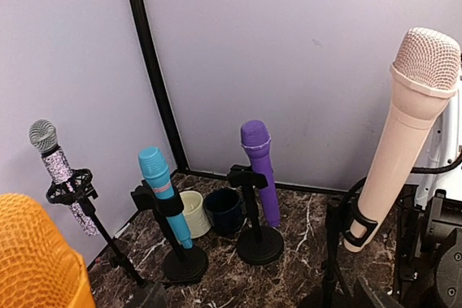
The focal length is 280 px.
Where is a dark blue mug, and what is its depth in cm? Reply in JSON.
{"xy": [230, 212], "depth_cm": 63.0}
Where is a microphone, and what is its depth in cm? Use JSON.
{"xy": [425, 67], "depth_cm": 14.5}
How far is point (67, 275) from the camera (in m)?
0.07
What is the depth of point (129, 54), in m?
0.73
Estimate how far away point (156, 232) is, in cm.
70.9
